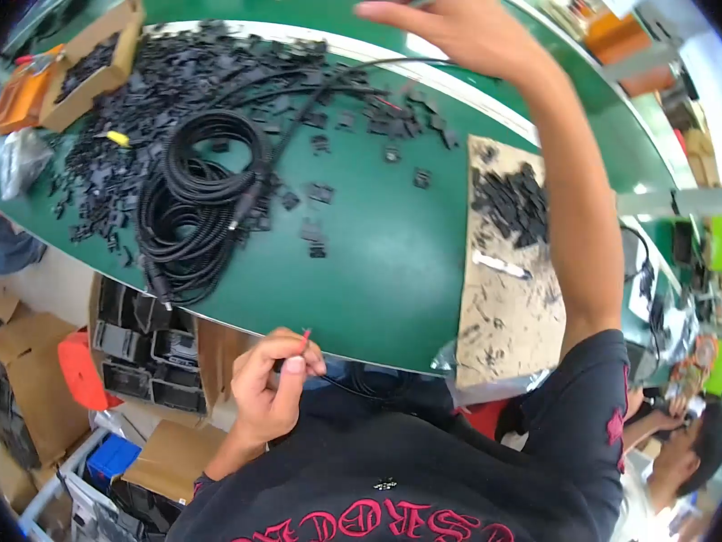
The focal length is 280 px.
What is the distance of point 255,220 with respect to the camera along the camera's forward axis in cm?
31.6

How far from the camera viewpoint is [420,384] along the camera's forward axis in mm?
442

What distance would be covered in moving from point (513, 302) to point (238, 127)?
18.27 inches

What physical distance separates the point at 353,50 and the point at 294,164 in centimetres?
20.3

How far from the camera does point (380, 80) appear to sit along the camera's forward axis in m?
0.31

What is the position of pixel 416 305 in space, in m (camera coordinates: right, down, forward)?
(0.074, 0.046, 0.364)

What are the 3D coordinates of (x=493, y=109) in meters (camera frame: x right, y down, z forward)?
(0.214, -0.262, 0.359)

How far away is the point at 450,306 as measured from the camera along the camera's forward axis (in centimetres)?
36.9

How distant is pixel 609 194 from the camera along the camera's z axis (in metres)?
0.15

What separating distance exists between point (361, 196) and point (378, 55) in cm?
22.7

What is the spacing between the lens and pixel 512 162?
360 mm

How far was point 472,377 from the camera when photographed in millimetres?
376

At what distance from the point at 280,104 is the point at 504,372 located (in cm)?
51.8

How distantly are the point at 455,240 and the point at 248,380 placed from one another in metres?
0.30

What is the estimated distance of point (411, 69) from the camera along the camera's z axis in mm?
331

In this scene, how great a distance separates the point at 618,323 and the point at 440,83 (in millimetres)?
396

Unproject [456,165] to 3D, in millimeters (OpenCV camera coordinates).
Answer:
(132, -146, 352)

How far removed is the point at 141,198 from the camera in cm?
24.9
